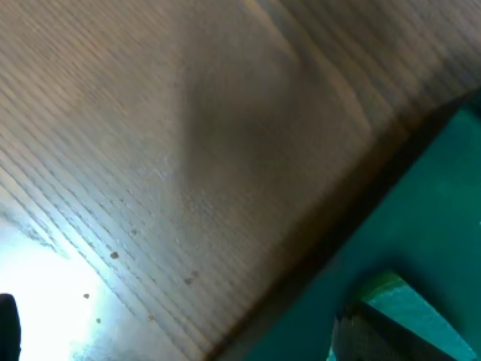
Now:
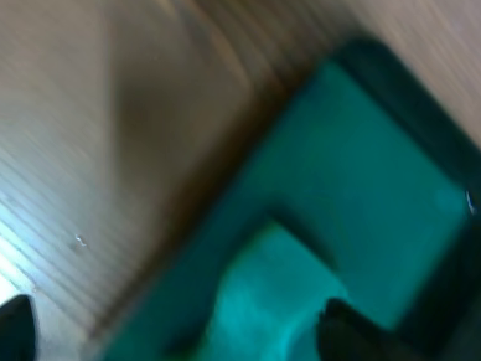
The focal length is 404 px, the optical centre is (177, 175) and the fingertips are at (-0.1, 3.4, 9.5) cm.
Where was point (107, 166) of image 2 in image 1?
[226, 206]
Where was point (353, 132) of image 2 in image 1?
out of view
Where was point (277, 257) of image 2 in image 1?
[398, 312]
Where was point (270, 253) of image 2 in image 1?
[391, 307]
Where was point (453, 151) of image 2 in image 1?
out of view
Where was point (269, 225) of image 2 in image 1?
[388, 277]
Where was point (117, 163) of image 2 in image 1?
[235, 203]
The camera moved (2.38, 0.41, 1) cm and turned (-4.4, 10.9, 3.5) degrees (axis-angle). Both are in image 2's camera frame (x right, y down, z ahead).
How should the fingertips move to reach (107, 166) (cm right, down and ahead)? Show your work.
Same point in image 1: (226, 206)
Lens distortion: small
Without the rotation = (226, 206) rotated by (4.4, -10.9, -3.5) degrees = (150, 174)
Shift in x = 150 - 107 = 43 px
Pixels from centre = 150 - 177 = -27 px
Depth = (focal length * move right - pixels from centre * move ahead) / shift = (404 * 2.38 - (-27) * 1) / 43 = (961.52 - (-27)) / 43 = 988.52 / 43 = 23.0 cm
Right of the camera = (x - centre x) * depth / focal length = (107 - 177) * 23.0 / 404 = -4.0 cm
Down from the camera = (y - centre y) * depth / focal length = (166 - 175) * 23.0 / 404 = -0.5 cm
From the fingertips = (right, down, depth) - fingertips = (-4.0, -0.5, 23.0) - (-0.1, 3.4, 9.5) = (-3.9, -3.9, 13.5) cm
Between the fingers? no
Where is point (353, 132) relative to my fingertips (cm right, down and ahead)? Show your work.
Same point in image 1: out of view, so can't triangulate
Depth ~ 27.1 cm
Right of the camera = (x - centre x) * depth / focal length = (353 - 177) * 27.1 / 404 = 11.8 cm
Down from the camera = (y - centre y) * depth / focal length = (132 - 175) * 27.1 / 404 = -2.9 cm
From the fingertips = (right, down, depth) - fingertips = (11.8, -2.9, 27.1) - (-0.1, 3.4, 9.5) = (11.9, -6.3, 17.6) cm
Between the fingers? no
